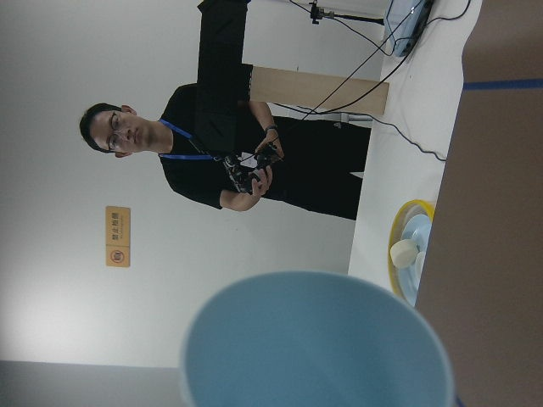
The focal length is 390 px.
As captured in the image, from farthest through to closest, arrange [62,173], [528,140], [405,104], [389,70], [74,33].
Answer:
[62,173], [74,33], [389,70], [405,104], [528,140]

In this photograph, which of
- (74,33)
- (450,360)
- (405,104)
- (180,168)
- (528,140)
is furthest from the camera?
(74,33)

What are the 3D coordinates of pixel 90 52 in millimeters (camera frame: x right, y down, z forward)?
(-1088, -915, 2361)

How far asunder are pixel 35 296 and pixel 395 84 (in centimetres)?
269.3

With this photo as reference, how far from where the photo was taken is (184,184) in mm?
1602

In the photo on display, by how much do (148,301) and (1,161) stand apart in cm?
129.2

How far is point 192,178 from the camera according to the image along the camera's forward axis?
159.1 centimetres

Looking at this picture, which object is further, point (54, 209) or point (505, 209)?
point (54, 209)

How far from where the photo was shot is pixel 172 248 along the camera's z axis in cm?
261.9

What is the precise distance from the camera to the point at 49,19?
231.8 cm

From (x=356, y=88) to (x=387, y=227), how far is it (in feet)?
1.318

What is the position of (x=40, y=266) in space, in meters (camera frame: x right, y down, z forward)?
(-1.546, 0.413, 2.629)

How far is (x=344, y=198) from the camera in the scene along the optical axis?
1.663m

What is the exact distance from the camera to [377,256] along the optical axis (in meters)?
1.117

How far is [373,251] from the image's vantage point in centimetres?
115.1

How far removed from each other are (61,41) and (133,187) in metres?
0.963

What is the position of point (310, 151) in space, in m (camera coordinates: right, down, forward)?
(0.161, -0.220, 1.610)

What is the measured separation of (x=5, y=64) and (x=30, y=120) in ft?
1.164

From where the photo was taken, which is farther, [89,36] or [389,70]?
[89,36]

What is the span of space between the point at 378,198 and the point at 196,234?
1682 mm

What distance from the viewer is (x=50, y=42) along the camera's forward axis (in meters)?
2.346

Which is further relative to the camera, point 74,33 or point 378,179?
point 74,33

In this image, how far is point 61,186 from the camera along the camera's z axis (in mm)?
2522
